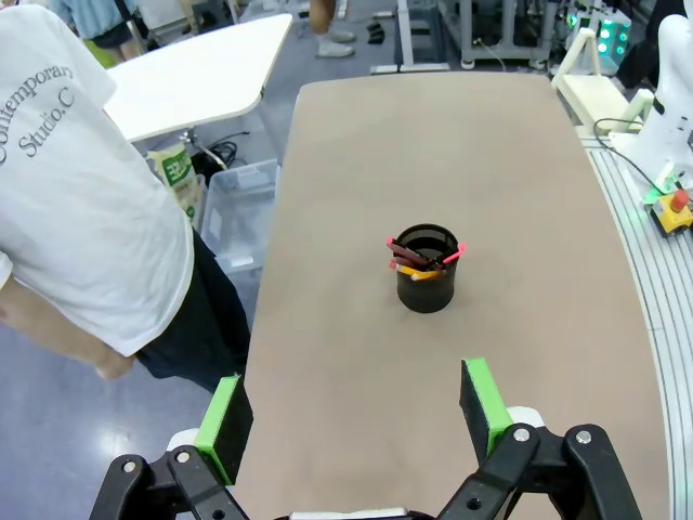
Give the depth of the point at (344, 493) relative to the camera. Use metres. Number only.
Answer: 0.432
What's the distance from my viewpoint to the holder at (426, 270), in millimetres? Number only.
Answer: 470
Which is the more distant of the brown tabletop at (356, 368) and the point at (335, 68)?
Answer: point at (335, 68)
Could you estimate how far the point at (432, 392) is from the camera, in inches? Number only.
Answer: 19.0
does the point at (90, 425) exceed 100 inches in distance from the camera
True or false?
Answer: false
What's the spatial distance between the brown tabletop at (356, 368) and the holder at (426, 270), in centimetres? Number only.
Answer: 16.3
